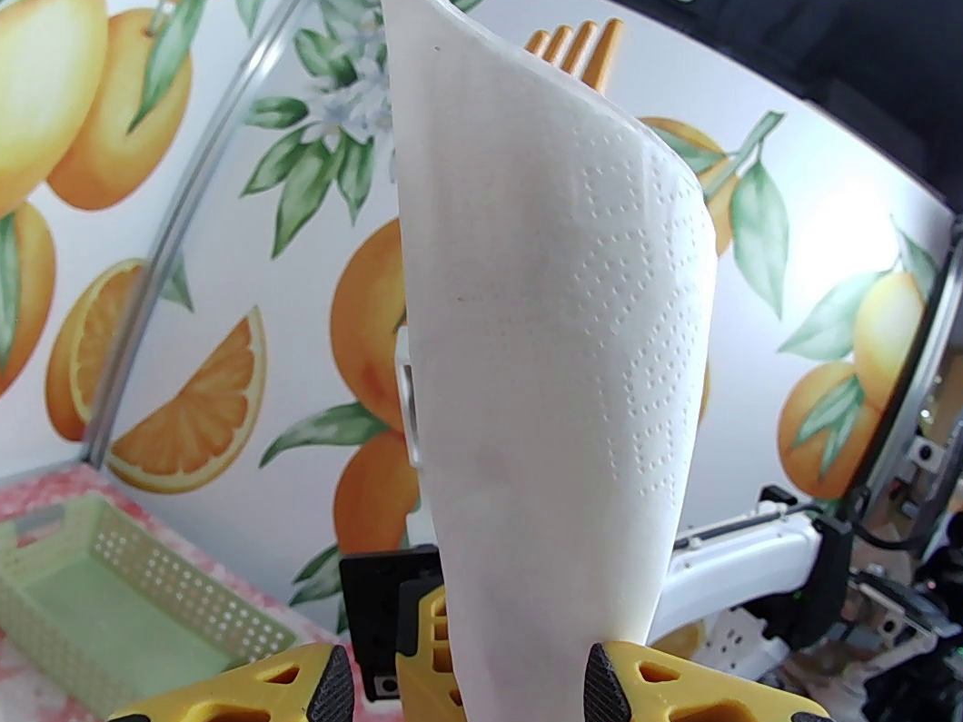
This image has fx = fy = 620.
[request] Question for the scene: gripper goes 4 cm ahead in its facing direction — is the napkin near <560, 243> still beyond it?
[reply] No
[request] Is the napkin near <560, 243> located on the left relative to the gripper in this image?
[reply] No
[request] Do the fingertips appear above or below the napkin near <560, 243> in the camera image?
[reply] Below
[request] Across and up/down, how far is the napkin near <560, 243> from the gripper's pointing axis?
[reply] 1.9 cm right, then 5.9 cm up
